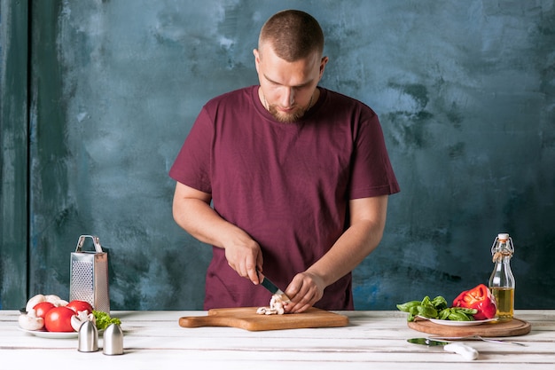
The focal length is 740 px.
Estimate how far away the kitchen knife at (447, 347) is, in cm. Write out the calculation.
Edges: (410, 338), (477, 358)
True span across the view ≈ 16.6 cm
Apparent span = sqrt((477 - 410)^2 + (358 - 338)^2) = 70 px
Distance from the camera = focal length * true span / apparent span = 740 * 16.6 / 70 = 175.5 cm
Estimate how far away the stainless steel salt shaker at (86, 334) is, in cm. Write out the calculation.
Edges: (88, 320), (88, 352)
True span across the view ≈ 7.6 cm
Apparent span = 352 - 320 = 32 px
Distance from the camera = focal length * true span / apparent span = 740 * 7.6 / 32 = 175.8 cm
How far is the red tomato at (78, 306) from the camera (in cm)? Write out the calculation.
Edges: (66, 306), (92, 306)
True span across the view ≈ 6.5 cm
Apparent span = 92 - 66 = 26 px
Distance from the camera = focal length * true span / apparent span = 740 * 6.5 / 26 = 185.0 cm
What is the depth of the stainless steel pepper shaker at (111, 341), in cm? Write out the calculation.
Edges: (113, 323), (113, 355)
True span across the view ≈ 7.4 cm
Apparent span = 355 - 323 = 32 px
Distance from the camera = focal length * true span / apparent span = 740 * 7.4 / 32 = 171.1 cm
